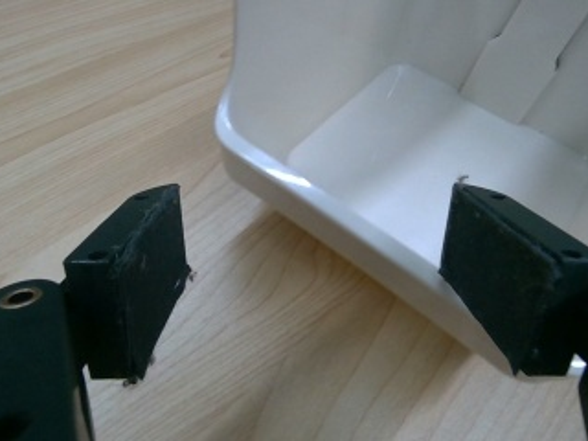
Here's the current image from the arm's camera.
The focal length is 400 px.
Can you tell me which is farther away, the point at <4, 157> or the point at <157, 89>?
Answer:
point at <157, 89>
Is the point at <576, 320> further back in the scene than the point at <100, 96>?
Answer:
no
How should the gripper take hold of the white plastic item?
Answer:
Close the jaws gently on its rim so the smooth plastic doesn't slip or get scratched.
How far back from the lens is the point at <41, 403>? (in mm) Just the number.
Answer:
49
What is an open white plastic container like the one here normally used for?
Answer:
It is normally used for holding or storing small items.
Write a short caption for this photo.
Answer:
Gripper jaws near a white plastic bin
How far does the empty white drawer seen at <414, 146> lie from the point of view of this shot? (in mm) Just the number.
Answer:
207
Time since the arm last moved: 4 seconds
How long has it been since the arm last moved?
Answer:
4 seconds
